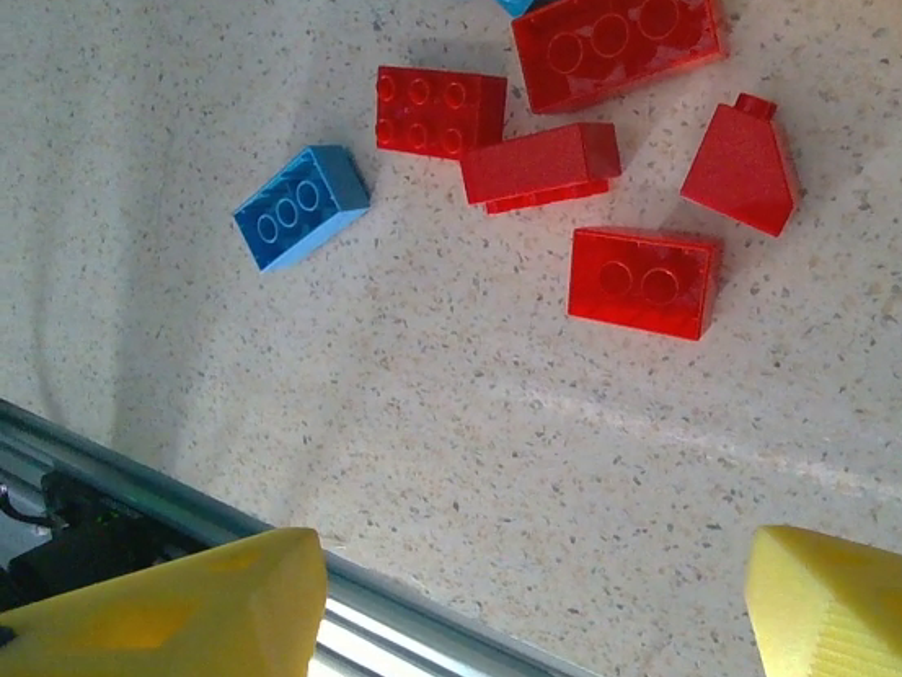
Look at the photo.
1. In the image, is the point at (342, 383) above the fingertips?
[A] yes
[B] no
A
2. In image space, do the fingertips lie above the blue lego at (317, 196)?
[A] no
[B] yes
A
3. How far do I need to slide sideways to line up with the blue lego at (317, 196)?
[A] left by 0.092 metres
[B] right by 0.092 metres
A
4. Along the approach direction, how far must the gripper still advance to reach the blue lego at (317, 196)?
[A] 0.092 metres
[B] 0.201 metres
B
